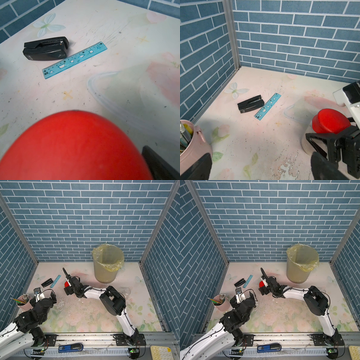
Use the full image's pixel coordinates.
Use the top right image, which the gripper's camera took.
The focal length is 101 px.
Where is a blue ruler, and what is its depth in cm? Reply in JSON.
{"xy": [267, 107], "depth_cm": 41.1}
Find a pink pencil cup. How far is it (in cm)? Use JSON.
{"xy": [194, 144], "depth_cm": 22.0}
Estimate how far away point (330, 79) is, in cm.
58.4
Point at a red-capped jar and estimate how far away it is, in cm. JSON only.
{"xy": [328, 122], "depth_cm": 20.9}
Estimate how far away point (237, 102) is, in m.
0.43
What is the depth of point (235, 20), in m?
0.51
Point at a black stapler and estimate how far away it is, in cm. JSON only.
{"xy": [250, 104], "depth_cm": 39.1}
